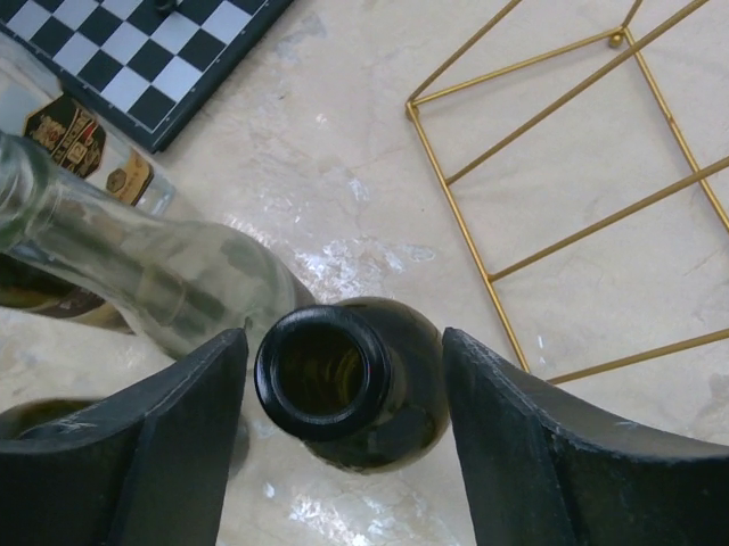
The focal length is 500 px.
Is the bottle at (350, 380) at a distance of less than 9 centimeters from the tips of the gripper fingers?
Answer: yes
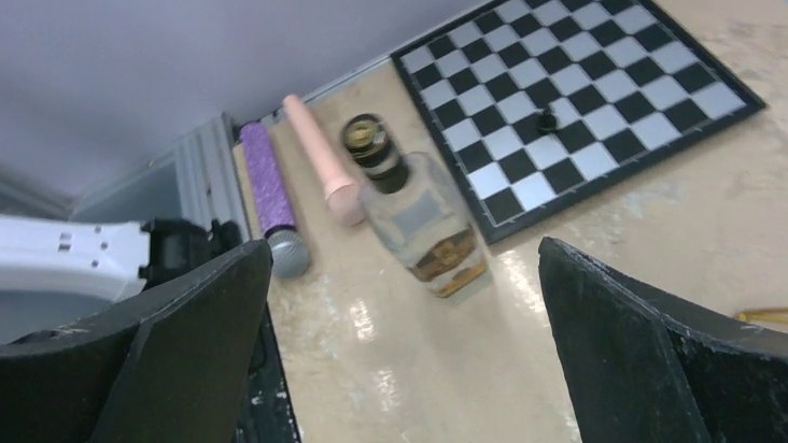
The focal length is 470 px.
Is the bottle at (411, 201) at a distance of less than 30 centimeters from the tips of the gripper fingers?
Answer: yes
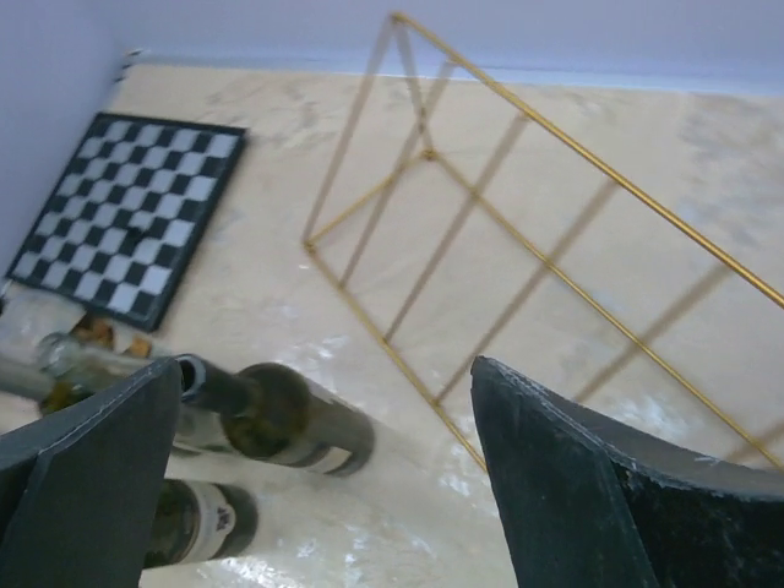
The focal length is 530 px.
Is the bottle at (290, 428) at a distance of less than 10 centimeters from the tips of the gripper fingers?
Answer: no
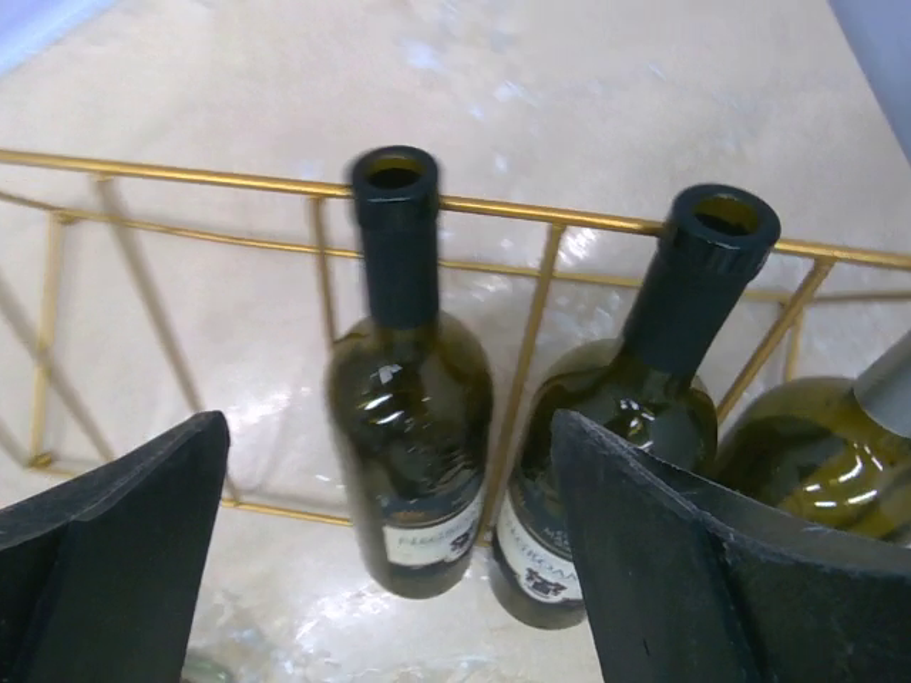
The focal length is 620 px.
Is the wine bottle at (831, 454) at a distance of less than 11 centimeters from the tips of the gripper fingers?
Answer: no
